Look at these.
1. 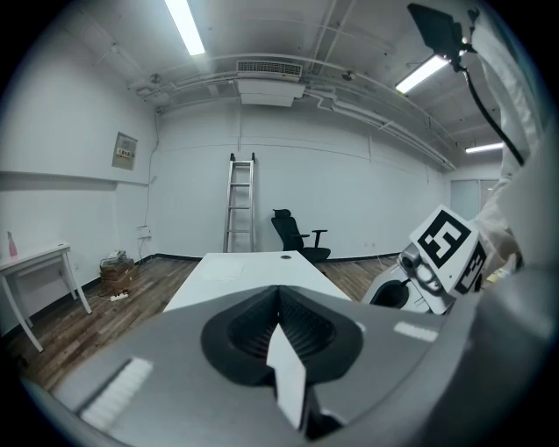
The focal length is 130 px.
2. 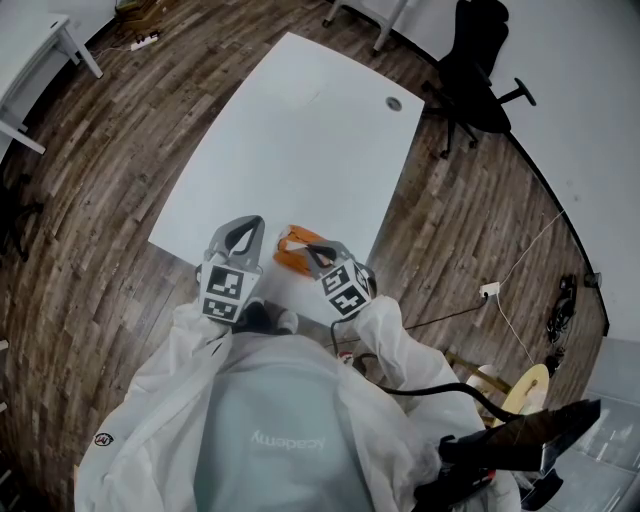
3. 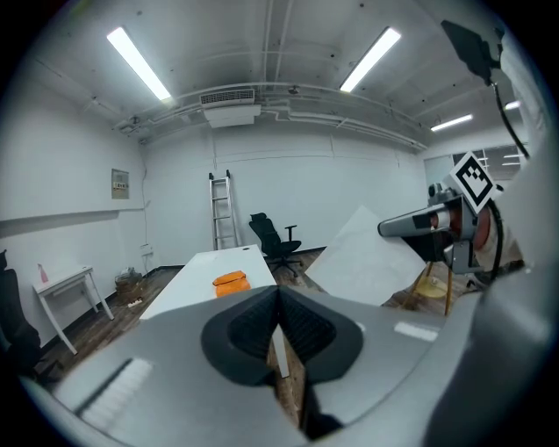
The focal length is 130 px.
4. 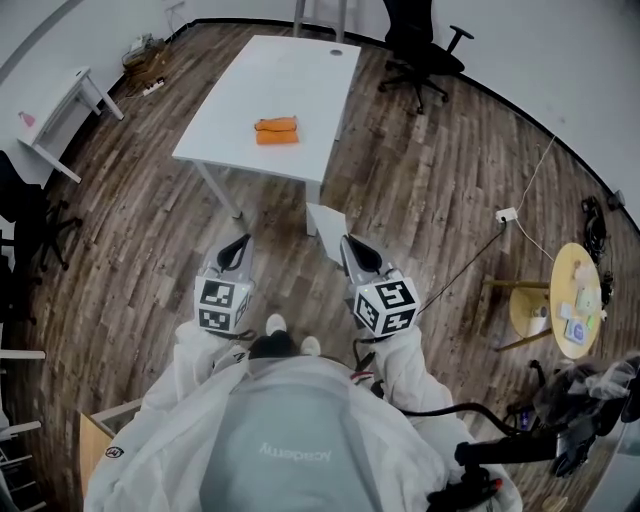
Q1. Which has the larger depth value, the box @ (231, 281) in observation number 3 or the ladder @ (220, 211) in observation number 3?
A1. The ladder is more distant.

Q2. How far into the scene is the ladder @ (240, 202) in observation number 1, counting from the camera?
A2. Around 201 cm.

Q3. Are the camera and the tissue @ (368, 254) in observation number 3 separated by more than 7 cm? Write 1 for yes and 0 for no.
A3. 1

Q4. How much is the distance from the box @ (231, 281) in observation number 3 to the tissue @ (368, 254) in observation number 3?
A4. Straight line: 50 cm.

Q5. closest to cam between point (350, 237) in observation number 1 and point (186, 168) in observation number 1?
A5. That would be point (186, 168) in observation number 1.

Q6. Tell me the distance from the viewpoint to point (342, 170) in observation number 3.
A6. 264 cm from the camera.

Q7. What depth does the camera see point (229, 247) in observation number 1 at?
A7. I'd say 207 cm.

